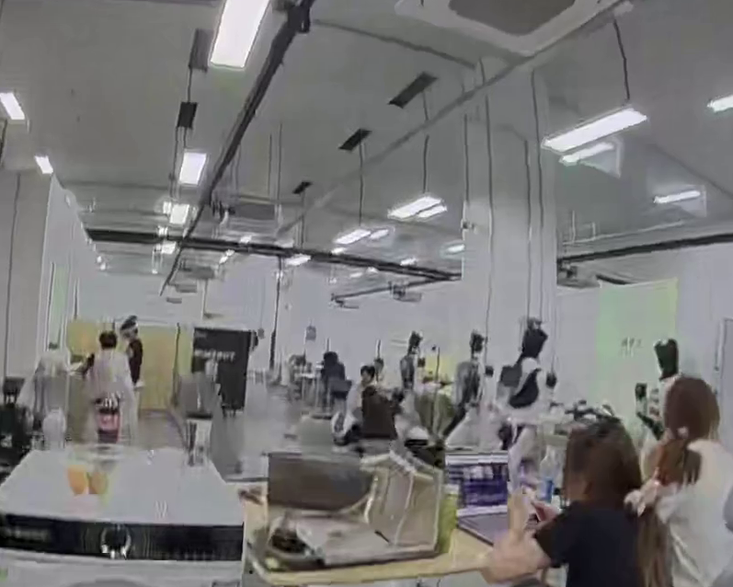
- pixel <633, 207> z distance from camera (metres): 7.0
- pixel <104, 52> z distance from camera (metres): 5.9
- pixel <146, 300> z distance from camera (metres): 7.3
- pixel <407, 43> z distance from camera (metres): 6.4
- pixel <498, 303> z distance from camera (metres): 6.3
- pixel <42, 579> z distance from camera (metres): 0.8
- pixel <38, 309> distance from viewpoint (metres): 5.0
- dist pixel <104, 52> to pixel <146, 300> (metres): 3.6
